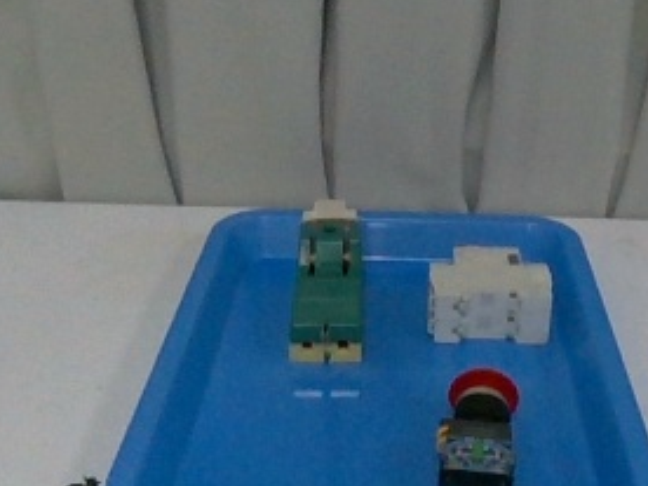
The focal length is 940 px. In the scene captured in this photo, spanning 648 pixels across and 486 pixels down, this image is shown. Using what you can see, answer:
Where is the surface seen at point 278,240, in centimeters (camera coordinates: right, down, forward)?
(-3.2, -0.1, 67.6)

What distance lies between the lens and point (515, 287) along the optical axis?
1.869 feet

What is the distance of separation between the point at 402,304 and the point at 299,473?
17.5 cm

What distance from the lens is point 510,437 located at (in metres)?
0.451

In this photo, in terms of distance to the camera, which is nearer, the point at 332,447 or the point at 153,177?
the point at 332,447

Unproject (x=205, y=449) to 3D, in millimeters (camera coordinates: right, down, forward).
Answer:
(-63, 111, 502)

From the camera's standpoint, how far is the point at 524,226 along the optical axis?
663 mm

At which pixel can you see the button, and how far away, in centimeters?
[482,444], 44.8 centimeters

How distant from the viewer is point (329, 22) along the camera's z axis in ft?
2.244

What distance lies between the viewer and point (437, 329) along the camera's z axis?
58.3 centimetres

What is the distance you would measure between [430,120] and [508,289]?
0.181m

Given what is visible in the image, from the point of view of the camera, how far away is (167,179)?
29.73 inches

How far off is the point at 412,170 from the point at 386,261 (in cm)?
9.1

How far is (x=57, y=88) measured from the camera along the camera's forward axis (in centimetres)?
71.6

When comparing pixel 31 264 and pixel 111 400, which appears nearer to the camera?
pixel 111 400

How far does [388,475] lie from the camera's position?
0.478 meters

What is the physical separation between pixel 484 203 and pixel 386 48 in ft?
0.486
